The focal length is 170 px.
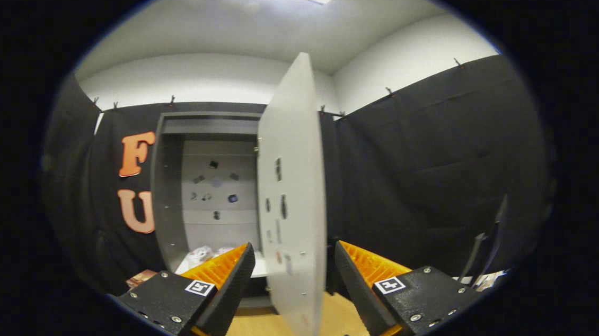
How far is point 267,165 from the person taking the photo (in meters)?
0.39

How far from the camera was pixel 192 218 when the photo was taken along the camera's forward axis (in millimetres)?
635

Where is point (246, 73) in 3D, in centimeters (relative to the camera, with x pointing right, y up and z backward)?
(-58.0, 121.7, -161.0)

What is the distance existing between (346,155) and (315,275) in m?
1.18

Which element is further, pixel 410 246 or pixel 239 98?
pixel 239 98

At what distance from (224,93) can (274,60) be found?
0.92 m

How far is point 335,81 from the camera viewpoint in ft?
6.93

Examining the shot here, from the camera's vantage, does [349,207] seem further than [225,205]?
Yes

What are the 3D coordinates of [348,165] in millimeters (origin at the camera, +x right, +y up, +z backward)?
(360, 24, -1241)

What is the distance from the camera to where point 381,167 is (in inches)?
40.20

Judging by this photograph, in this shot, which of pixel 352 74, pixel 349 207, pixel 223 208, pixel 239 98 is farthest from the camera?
pixel 352 74

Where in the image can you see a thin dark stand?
(474, 256)

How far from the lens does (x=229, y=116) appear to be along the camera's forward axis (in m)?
0.52

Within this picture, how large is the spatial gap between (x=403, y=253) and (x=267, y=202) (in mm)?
950

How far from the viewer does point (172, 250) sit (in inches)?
16.02

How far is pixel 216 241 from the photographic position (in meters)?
0.65

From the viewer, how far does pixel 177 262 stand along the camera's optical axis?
1.380ft

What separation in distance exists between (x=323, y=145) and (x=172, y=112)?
0.99 metres

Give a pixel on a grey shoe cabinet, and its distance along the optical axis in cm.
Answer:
(169, 188), 49.5 cm
